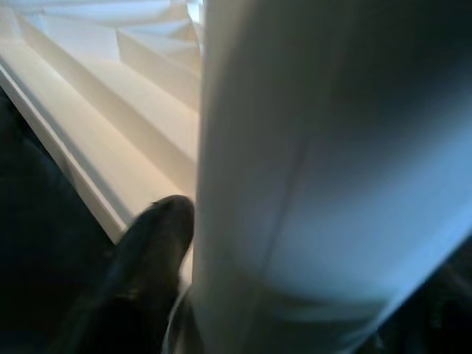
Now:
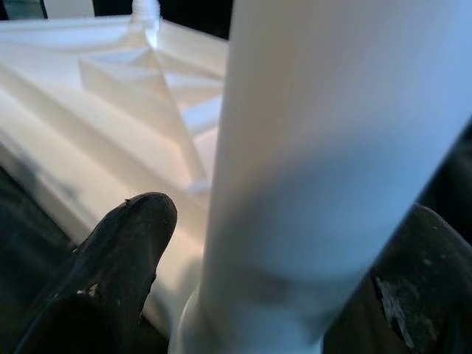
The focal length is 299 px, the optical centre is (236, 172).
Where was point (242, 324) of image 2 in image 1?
out of view
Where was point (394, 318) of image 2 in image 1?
on the gripper
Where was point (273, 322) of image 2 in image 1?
out of view
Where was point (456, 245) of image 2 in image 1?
on the gripper
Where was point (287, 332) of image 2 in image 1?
out of view
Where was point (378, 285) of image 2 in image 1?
on the gripper
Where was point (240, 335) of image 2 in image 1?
out of view
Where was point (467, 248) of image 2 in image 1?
on the gripper
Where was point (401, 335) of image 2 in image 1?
on the gripper
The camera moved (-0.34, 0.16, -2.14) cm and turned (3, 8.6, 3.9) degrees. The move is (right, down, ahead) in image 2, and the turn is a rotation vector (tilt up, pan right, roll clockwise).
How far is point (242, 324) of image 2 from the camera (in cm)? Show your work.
Match in image 1: out of view, so can't triangulate
Estimated depth ≈ 7.2 cm
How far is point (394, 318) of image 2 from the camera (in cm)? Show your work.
Match in image 1: it moves with the camera, so can't triangulate
Estimated depth ≈ 6.8 cm
